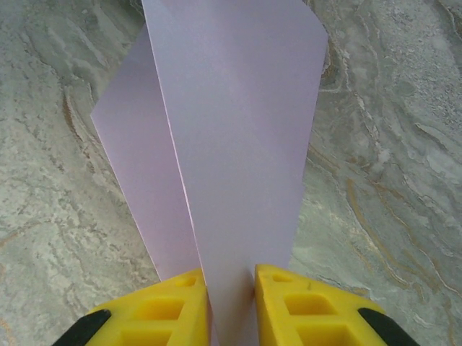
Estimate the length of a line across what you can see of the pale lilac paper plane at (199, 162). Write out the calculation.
True span ≈ 8.8 cm
Edge pixels: (105, 147), (301, 179)
Span in pixels = √((301 - 105)² + (179 - 147)²) = 199 px
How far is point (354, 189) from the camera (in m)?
0.134
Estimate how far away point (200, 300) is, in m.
0.069
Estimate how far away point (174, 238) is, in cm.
11.2
